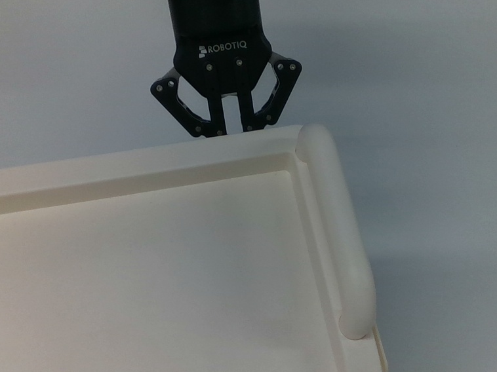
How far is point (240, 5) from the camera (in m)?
0.458
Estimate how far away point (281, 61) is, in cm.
50.0
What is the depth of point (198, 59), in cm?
48.8
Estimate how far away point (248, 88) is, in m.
0.492
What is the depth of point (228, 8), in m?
0.454
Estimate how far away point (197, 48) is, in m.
0.485
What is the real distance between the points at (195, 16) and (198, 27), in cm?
0.9
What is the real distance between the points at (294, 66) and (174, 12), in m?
0.108
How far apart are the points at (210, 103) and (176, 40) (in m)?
0.059
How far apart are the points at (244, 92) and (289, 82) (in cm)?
4.0
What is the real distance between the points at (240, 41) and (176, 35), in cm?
5.3
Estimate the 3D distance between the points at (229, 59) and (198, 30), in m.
0.041
